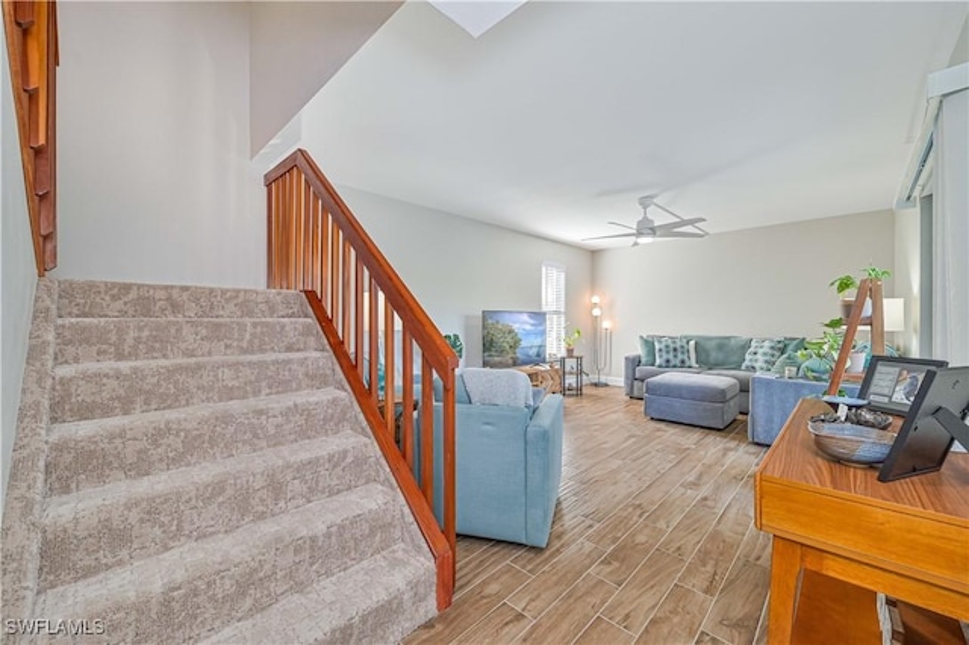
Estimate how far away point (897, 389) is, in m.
1.382
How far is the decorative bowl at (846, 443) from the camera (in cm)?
110.5
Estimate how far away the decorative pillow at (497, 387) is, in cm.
223.8
